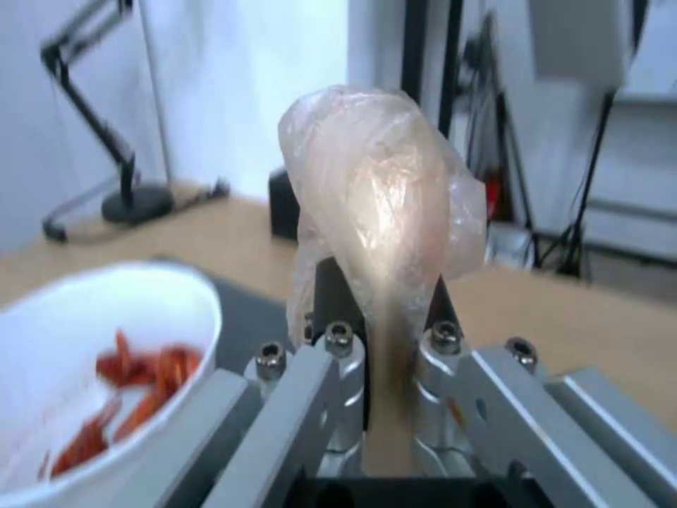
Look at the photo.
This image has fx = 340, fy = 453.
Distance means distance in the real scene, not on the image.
The distance from the spot at [632, 170] to the spot at [592, 279] is 0.6 m.
From the look of it, the spot at [161, 41] is 0.8 m from the camera.
The depth at the spot at [662, 286] is 2.2 m.
The camera is separated from the spot at [549, 266] by 2.1 m.
Between the spot at [632, 170] and the spot at [532, 27], the lens is nearest to the spot at [532, 27].
The spot at [592, 279] is at a depth of 2.2 m.
The z-distance from the camera to the spot at [144, 330] is 0.4 m.
